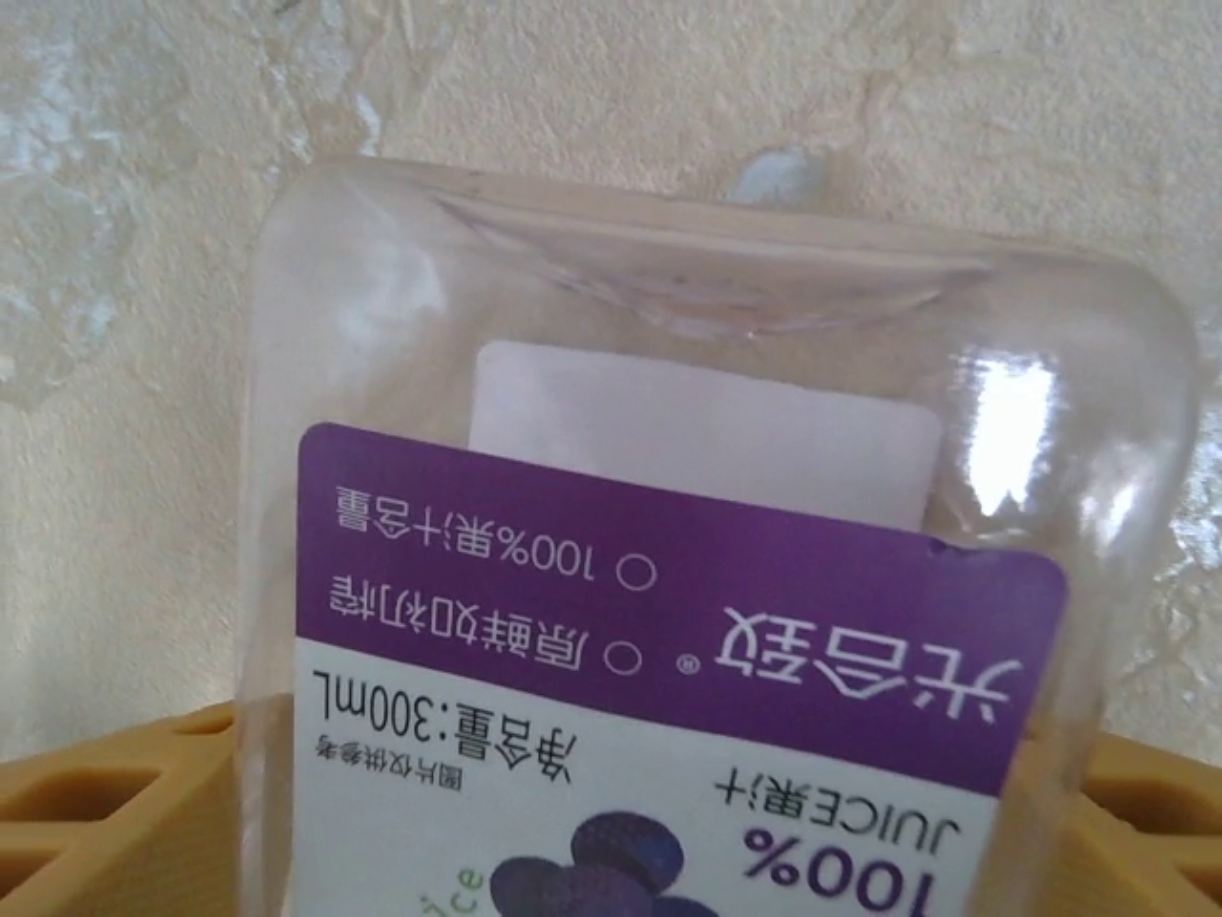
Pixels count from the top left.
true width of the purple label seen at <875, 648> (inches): 0.7
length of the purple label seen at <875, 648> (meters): 0.059
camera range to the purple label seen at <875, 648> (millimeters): 56
